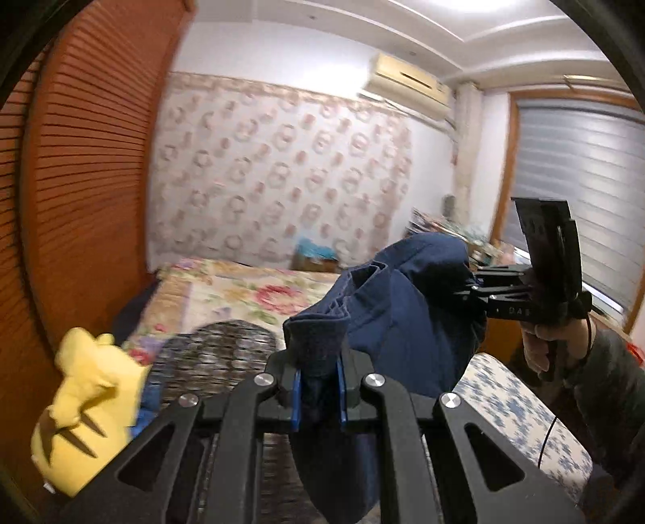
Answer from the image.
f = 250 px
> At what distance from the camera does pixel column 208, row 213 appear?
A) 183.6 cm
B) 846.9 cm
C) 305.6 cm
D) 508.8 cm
A)
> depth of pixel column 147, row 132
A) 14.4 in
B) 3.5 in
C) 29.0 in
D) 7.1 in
C)
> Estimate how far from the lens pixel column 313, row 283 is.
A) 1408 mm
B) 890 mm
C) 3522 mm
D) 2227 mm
A)
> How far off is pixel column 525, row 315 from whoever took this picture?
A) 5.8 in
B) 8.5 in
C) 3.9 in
A)
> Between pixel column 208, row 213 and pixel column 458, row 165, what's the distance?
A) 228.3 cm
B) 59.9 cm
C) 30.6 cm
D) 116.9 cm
A)
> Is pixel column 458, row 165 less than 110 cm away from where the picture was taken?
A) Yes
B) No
B)
